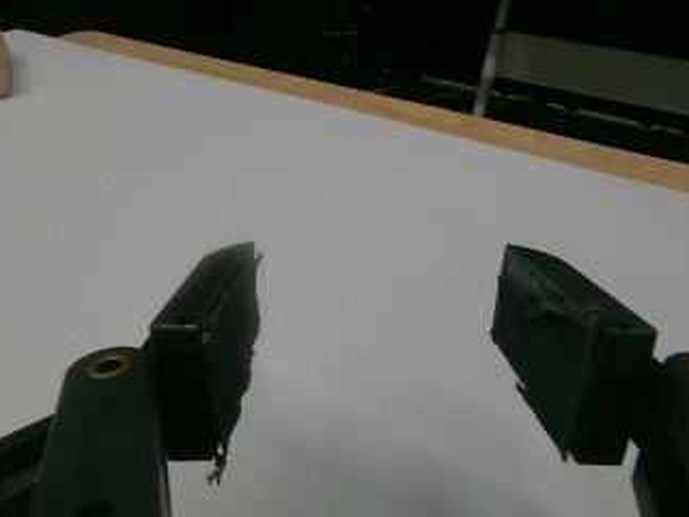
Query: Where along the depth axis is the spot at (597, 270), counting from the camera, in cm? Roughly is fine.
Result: Its depth is about 28 cm.
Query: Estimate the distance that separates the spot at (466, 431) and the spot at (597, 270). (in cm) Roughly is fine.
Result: ~15 cm
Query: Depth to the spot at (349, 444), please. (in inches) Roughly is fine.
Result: 7 in, roughly.
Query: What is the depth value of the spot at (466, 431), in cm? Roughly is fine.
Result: The camera is 20 cm from the spot at (466, 431).
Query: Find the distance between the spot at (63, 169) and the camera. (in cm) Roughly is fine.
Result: Estimated at 33 cm.
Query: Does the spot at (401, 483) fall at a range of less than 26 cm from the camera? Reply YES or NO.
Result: YES
